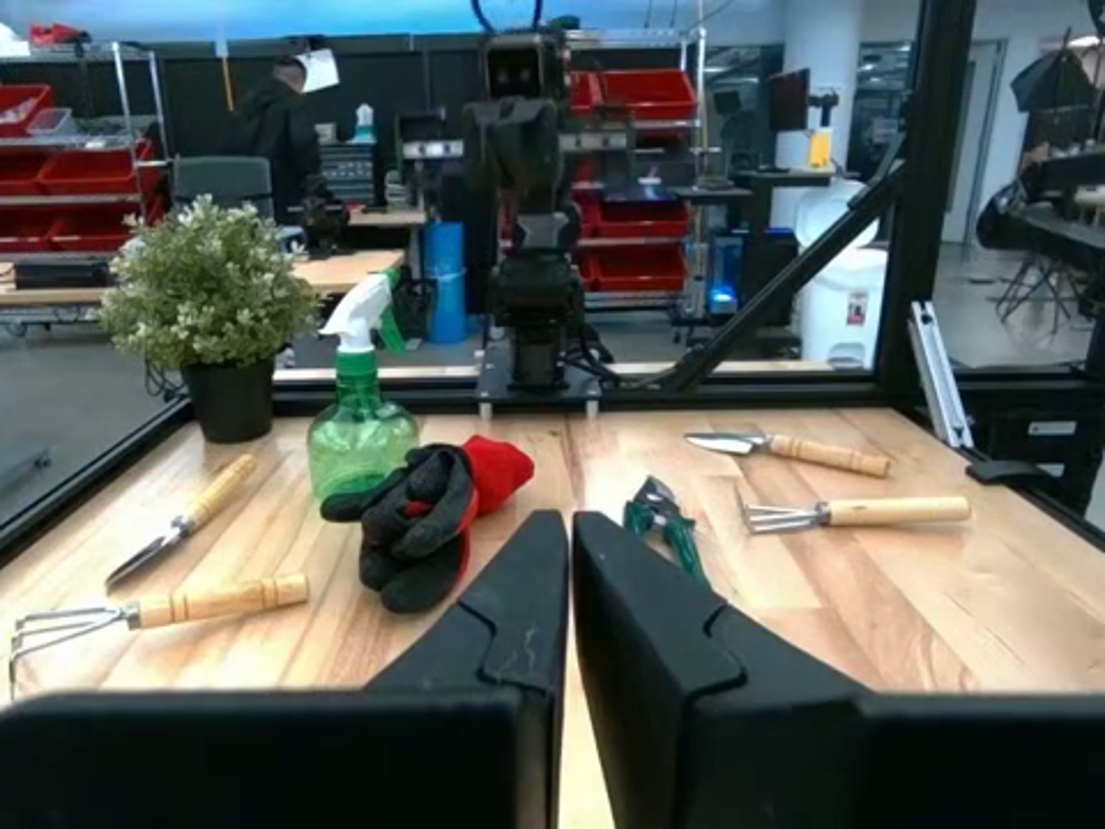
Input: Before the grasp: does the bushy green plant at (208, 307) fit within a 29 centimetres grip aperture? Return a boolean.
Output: True
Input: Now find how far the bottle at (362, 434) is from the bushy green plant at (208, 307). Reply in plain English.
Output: The real-world distance between the bushy green plant at (208, 307) and the bottle at (362, 434) is approximately 20.4 centimetres.
